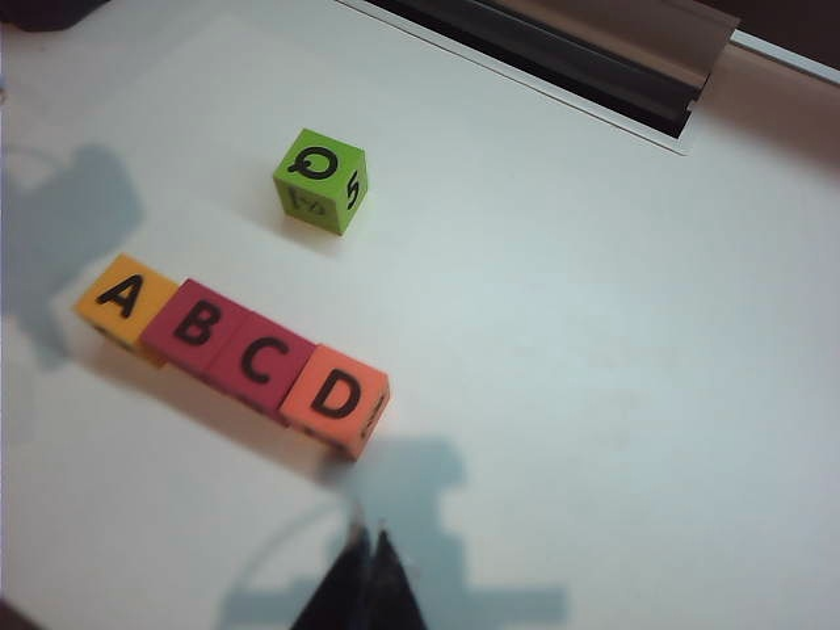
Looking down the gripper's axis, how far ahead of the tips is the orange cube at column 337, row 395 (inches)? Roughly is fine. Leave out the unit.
9
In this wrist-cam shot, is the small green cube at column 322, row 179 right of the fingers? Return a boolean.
False
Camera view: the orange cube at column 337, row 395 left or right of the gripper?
left
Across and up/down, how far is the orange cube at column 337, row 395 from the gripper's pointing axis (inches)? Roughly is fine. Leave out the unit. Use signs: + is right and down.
(-2, 6)
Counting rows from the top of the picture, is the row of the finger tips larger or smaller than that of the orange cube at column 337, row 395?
Larger
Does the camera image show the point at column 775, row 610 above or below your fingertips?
Below
